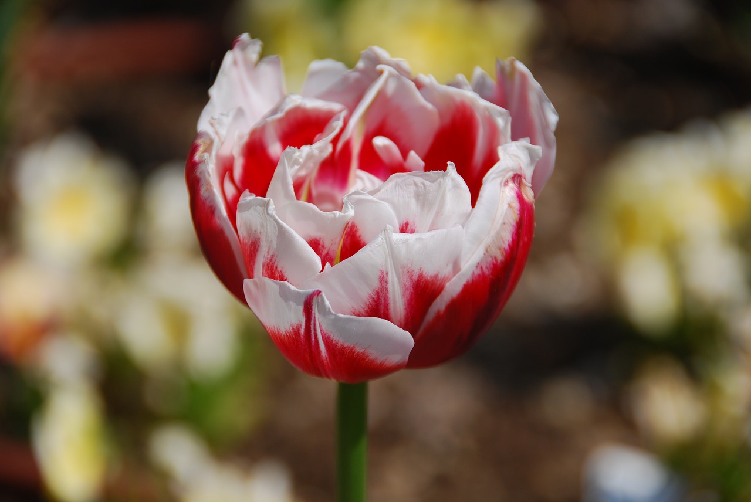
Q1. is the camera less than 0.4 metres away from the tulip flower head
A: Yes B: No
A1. A

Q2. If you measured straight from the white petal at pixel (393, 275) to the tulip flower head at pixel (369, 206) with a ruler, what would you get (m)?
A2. 0.014 metres

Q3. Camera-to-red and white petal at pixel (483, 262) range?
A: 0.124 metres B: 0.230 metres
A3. B

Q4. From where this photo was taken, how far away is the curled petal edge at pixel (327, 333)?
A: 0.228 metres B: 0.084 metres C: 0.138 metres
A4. A

